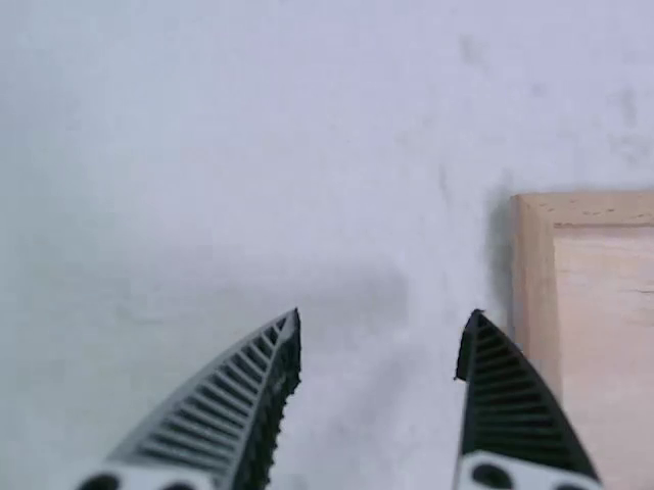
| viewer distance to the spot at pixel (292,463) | 0.142 m |
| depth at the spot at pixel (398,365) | 0.144 m |
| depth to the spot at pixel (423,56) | 0.152 m |
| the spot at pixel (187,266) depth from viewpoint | 0.146 m |
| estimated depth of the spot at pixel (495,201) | 0.149 m |
